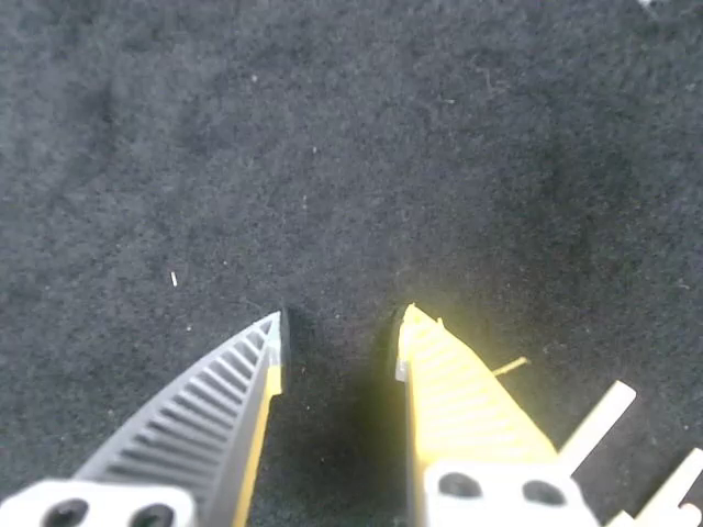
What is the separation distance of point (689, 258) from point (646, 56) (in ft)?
0.172

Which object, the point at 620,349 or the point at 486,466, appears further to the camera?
the point at 620,349

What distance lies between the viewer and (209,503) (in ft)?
0.230

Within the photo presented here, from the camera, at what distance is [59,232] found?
0.374 ft

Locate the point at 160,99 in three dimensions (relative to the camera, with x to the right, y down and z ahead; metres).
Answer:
(-0.039, -0.034, 0.109)

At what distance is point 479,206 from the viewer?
4.82 inches

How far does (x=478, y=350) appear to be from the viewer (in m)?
0.130

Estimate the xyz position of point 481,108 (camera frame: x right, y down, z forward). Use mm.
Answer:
(33, -34, 117)

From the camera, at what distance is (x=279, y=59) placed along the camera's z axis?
110 millimetres

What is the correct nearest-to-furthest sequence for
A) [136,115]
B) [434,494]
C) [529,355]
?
[434,494] < [136,115] < [529,355]

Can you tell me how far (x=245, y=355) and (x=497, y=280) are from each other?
0.066 m

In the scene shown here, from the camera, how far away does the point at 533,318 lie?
130 millimetres

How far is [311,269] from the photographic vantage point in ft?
0.398

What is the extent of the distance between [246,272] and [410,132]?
51 mm

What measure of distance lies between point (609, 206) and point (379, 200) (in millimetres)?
58

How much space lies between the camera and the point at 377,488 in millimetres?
137

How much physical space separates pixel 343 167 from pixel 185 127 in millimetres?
36

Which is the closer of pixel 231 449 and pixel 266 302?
pixel 231 449

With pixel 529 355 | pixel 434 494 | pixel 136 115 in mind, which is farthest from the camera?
pixel 529 355

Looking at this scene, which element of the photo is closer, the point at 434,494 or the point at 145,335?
the point at 434,494

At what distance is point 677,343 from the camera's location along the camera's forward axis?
5.34 inches

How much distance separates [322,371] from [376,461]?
0.030 meters

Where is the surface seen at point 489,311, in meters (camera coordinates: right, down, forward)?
(0.038, 0.014, 0.129)
